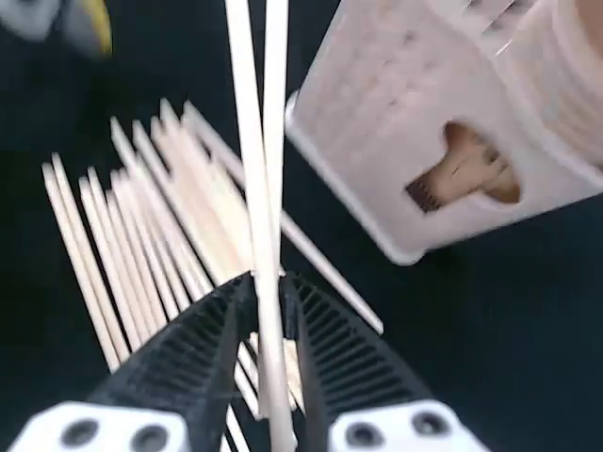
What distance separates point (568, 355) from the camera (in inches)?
12.32

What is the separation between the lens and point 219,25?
0.293 m

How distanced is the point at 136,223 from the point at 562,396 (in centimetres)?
31.3

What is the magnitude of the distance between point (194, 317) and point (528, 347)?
28.3 centimetres

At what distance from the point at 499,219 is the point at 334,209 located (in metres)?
0.105

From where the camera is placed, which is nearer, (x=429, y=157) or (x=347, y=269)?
(x=429, y=157)

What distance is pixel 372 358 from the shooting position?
0.308 ft

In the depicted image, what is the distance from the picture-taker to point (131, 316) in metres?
0.243

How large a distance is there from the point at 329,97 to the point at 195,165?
0.301 feet

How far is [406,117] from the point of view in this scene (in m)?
0.217

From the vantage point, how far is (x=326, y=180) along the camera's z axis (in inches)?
11.52

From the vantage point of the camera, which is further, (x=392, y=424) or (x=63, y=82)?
(x=63, y=82)

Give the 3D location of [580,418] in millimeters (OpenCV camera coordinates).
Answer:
(203, 142, 304)

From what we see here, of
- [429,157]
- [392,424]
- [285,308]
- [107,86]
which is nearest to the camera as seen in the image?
[392,424]

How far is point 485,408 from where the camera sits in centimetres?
28.7

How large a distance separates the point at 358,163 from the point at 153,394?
0.700ft

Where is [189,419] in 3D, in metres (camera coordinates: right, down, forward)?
(-0.019, 0.036, 0.078)

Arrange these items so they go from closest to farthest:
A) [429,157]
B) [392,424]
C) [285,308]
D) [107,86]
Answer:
[392,424] < [285,308] < [429,157] < [107,86]

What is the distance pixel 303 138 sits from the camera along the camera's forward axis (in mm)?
294

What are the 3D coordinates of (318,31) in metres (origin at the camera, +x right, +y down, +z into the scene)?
(0.016, -0.138, 0.314)

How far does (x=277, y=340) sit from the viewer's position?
128 millimetres

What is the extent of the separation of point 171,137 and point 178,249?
0.228ft

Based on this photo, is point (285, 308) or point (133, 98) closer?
point (285, 308)
